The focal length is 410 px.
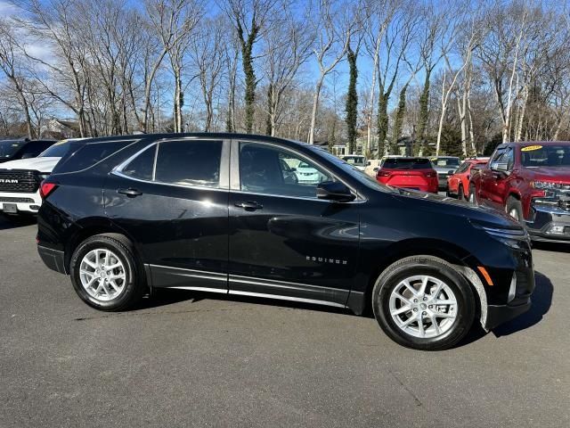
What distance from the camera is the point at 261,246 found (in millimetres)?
3691

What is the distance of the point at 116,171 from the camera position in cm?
415

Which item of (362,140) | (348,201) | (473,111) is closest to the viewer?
(348,201)

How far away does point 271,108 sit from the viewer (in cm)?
4056

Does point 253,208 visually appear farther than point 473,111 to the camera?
No

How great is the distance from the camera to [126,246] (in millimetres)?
4016

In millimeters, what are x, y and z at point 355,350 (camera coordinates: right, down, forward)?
(590, 1139, 3424)

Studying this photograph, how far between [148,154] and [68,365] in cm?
204

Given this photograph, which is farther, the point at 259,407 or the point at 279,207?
the point at 279,207

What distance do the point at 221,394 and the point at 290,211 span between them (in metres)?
1.57

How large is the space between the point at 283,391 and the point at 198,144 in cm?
241

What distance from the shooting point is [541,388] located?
115 inches

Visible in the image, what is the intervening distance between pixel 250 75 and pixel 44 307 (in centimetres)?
3947

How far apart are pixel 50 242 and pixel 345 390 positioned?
11.0 feet

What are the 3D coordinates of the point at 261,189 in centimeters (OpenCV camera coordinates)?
(-22, -23, 380)

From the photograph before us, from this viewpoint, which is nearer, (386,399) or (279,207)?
(386,399)

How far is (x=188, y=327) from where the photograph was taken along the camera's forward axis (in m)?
3.81

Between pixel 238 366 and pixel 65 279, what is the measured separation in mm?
3074

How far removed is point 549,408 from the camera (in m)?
2.68

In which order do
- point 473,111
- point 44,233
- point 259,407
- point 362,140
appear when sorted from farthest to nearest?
1. point 362,140
2. point 473,111
3. point 44,233
4. point 259,407

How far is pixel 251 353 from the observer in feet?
11.0

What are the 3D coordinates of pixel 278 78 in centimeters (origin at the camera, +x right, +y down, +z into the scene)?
(-63, -1270, 3869)

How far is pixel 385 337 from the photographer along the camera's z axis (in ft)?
12.1
